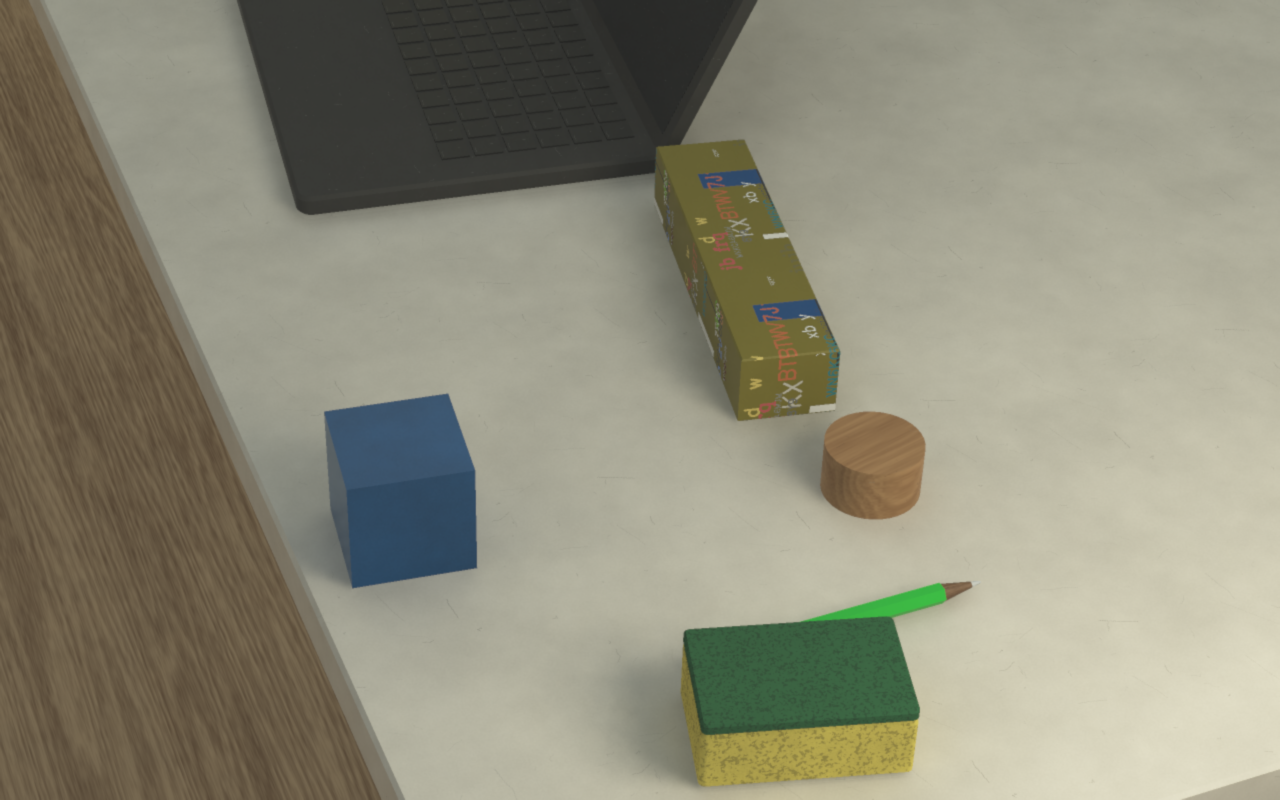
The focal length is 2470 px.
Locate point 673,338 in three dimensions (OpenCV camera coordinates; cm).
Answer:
(1.7, -3.2, 126.8)

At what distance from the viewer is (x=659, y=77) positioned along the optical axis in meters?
1.406

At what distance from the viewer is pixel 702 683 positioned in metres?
1.016

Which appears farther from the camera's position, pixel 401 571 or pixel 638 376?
pixel 638 376

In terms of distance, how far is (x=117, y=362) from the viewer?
8.884ft

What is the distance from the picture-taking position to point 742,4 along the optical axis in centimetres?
134.0

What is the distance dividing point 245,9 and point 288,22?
32 mm

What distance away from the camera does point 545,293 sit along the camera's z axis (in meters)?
1.297

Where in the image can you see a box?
(745, 281)

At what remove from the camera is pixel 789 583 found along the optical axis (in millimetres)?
1121

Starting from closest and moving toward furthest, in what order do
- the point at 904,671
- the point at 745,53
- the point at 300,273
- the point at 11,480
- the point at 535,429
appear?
the point at 904,671, the point at 535,429, the point at 300,273, the point at 745,53, the point at 11,480

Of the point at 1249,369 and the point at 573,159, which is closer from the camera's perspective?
the point at 1249,369

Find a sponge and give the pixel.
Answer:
(798, 701)

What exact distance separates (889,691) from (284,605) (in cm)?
146.2

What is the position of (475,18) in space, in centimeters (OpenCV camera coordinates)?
(-10.0, -23.2, 150.3)

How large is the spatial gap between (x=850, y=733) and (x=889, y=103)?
55.2 cm

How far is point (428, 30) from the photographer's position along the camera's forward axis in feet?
4.888

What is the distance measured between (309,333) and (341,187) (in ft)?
0.394

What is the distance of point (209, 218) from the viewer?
52.97 inches
